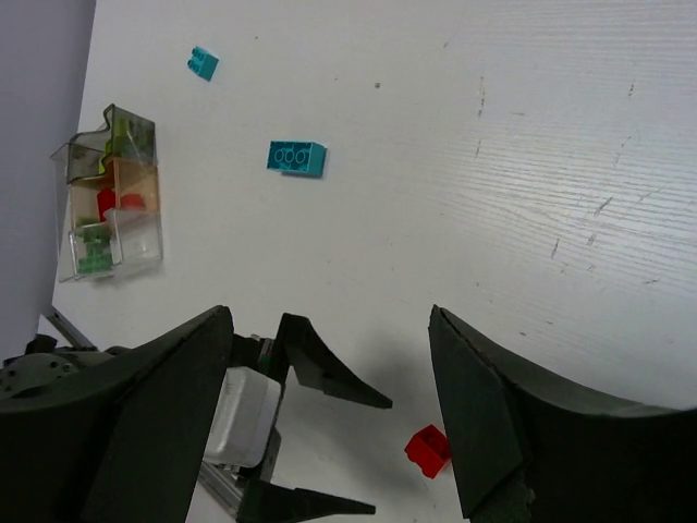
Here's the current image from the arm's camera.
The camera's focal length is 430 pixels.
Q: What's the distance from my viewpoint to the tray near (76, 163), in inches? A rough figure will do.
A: I'd estimate 28 in.
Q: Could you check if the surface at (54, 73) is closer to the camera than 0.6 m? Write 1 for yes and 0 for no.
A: 0
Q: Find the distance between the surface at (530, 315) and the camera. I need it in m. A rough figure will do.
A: Looks like 0.33 m.
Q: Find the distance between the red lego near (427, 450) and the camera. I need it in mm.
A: Around 341 mm.
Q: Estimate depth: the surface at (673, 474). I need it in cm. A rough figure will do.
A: Its depth is about 4 cm.
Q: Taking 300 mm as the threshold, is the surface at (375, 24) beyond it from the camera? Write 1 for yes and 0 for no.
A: 1
